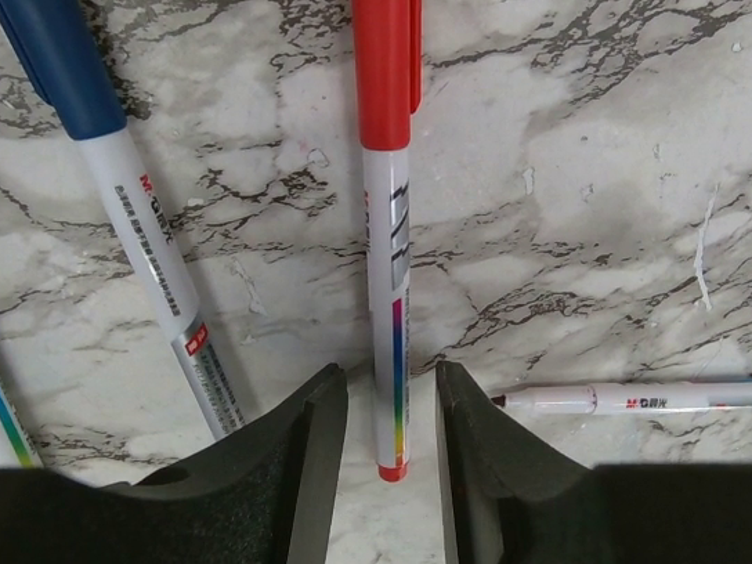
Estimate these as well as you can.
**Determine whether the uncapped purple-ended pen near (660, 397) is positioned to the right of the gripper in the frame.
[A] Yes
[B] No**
A

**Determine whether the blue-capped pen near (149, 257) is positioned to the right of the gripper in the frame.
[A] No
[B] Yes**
A

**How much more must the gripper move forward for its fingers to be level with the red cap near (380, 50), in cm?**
2.3 centimetres

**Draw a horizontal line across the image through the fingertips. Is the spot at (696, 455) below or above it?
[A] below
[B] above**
A

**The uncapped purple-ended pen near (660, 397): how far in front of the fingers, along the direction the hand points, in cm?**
0.6 centimetres

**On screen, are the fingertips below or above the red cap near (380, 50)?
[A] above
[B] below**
B

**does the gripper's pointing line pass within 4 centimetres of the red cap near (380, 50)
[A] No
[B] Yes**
A

